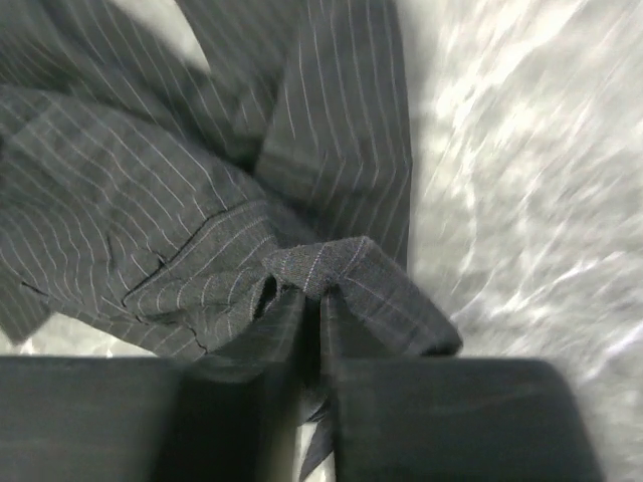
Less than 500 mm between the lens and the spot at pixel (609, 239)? yes
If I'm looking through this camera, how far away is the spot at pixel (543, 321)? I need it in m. Somewhere near 0.266 m.
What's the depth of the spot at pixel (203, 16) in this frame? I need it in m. Around 0.296 m.
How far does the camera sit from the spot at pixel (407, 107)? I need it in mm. The depth is 271 mm.
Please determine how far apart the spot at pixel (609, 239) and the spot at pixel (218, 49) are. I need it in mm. My estimate is 305 mm.
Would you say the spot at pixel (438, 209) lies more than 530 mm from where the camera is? no
